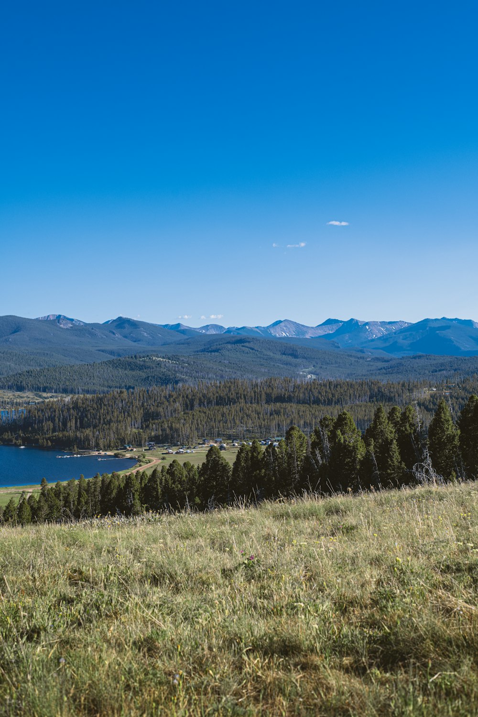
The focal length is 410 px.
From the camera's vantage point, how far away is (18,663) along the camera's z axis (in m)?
3.79

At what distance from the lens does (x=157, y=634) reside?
4.24 m

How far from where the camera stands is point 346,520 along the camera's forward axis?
9500mm

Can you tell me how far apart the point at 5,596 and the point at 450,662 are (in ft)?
17.0

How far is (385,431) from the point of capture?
40.2 meters

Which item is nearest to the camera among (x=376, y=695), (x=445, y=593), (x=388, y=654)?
(x=376, y=695)

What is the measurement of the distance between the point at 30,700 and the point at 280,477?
136 ft

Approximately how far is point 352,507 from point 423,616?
763 centimetres

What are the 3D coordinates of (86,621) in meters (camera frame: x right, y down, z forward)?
(-1.75, 3.02, 4.72)

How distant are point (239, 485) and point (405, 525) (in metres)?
39.7

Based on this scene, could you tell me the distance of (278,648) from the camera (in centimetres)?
392

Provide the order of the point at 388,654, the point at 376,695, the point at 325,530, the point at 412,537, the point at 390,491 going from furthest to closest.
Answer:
the point at 390,491 → the point at 325,530 → the point at 412,537 → the point at 388,654 → the point at 376,695

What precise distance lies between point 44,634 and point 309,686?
9.09 ft

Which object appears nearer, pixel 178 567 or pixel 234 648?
pixel 234 648

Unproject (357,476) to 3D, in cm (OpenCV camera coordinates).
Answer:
(1077, 1073, 3741)

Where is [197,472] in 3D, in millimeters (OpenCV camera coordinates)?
(-5352, 14817, 53188)

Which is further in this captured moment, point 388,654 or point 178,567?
point 178,567

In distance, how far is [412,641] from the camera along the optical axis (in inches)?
149

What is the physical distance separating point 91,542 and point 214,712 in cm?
593

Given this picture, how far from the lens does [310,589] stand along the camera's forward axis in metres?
5.27

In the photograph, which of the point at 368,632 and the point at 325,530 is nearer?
the point at 368,632

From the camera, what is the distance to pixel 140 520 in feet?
40.1

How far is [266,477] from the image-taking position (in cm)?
4481
